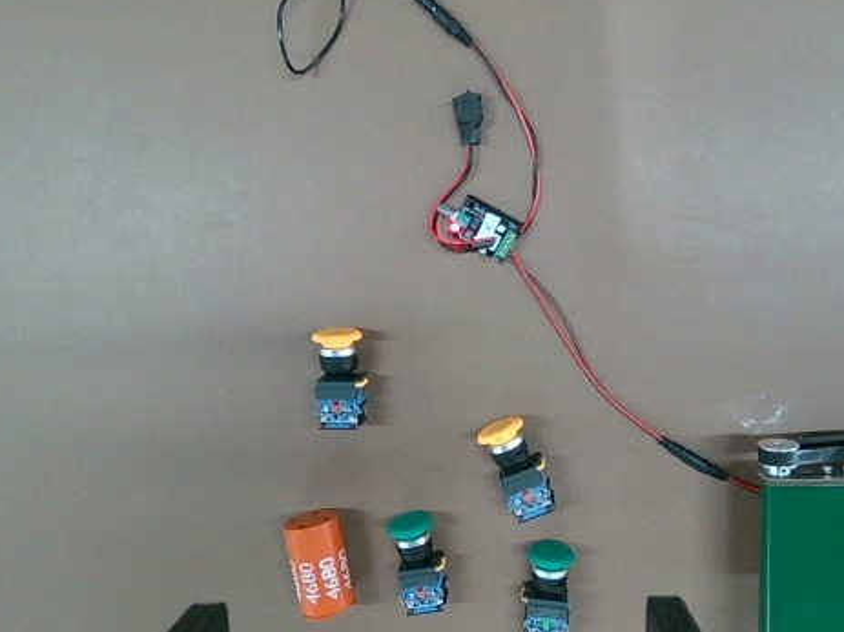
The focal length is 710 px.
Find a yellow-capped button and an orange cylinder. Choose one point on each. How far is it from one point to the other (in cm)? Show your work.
Yellow-capped button: at (504, 430), depth: about 54.9 cm
Orange cylinder: at (312, 536), depth: about 56.5 cm
Gap across the image: about 17.6 cm
Depth gap = 56.5 - 54.9 = 1.6 cm
Distance = sqrt(gap across the image^2 + depth gap^2) = sqrt(17.6^2 + 1.6^2) = 17.7 cm
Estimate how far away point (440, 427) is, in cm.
58.1
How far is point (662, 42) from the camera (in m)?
0.519
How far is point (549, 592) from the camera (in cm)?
56.6
